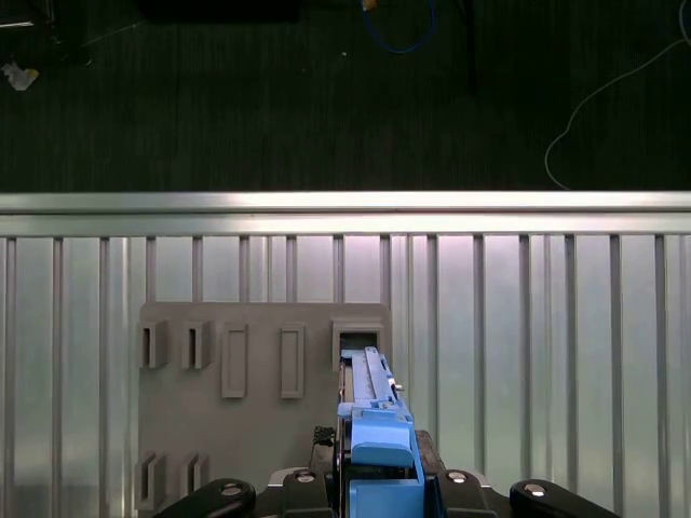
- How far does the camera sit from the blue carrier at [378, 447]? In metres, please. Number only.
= 0.117
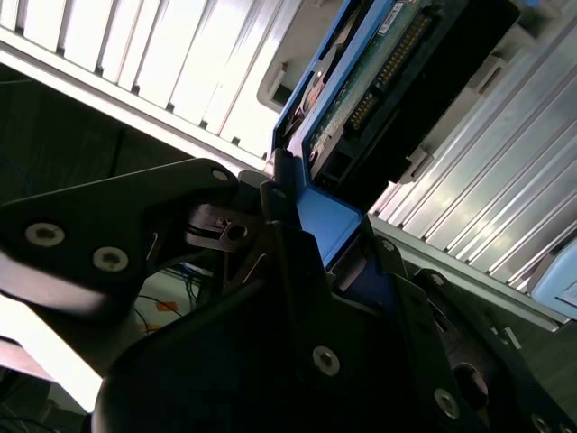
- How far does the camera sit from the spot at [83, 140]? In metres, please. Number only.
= 1.272
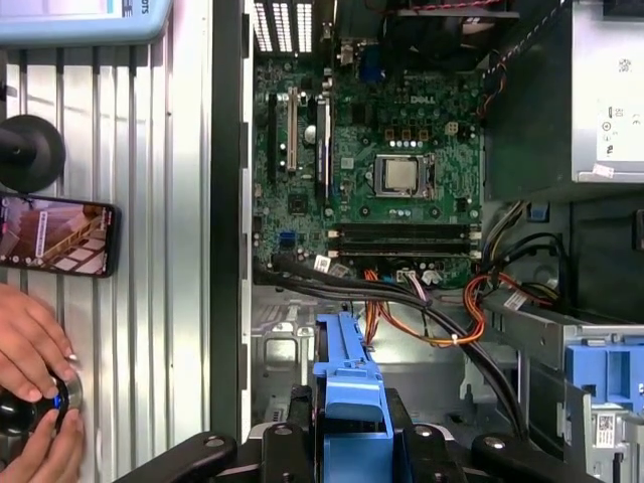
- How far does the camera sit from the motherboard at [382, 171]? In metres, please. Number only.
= 0.416
